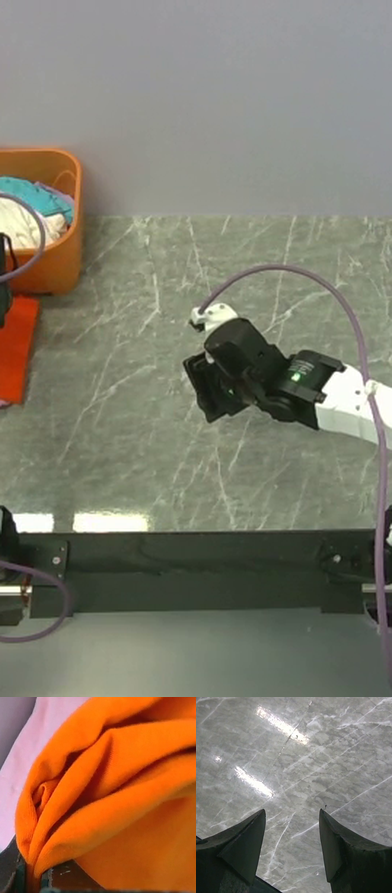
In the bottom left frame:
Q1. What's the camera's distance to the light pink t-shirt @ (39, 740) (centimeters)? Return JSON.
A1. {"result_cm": 30.6}

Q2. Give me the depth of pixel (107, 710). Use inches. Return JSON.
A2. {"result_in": 4.1}

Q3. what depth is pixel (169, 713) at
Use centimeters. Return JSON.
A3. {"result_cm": 11.5}

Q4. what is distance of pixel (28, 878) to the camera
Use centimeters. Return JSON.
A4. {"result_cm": 8.1}

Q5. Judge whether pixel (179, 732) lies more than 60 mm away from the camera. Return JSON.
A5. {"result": true}

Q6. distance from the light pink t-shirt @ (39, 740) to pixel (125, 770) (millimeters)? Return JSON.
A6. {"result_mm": 219}

